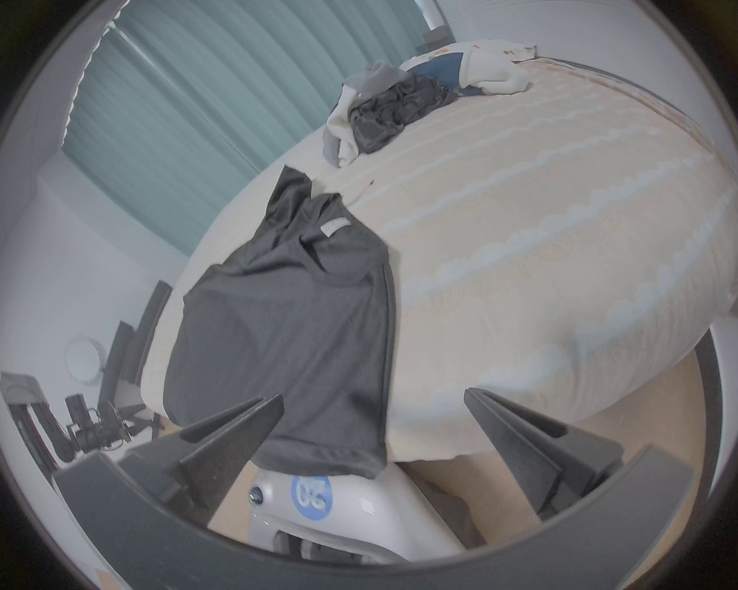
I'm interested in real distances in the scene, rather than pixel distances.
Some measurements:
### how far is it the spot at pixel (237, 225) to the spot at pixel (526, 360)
approx. 80.2 cm

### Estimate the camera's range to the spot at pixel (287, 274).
approx. 23.5 cm

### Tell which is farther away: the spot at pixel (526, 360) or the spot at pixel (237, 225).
the spot at pixel (237, 225)

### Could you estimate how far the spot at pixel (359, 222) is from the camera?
approx. 21.1 cm

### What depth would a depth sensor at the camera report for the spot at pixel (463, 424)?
approx. 9.4 cm

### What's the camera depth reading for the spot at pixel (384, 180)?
approx. 24.1 cm

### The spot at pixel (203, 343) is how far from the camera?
approx. 29.0 cm

